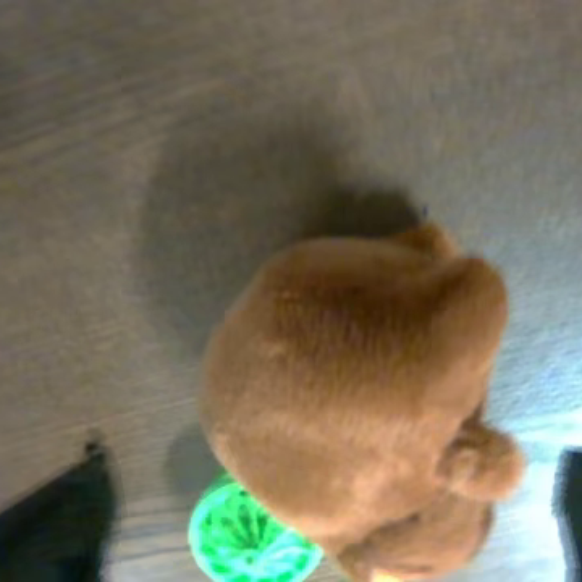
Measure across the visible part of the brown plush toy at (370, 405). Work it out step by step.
True span: about 7.7 cm
Edges: (204, 423), (486, 394)
Span in pixels = sqrt((486 - 204)^2 + (423 - 394)^2) = 283 px
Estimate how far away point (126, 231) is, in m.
0.200
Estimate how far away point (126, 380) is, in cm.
21.3
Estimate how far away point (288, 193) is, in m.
0.195
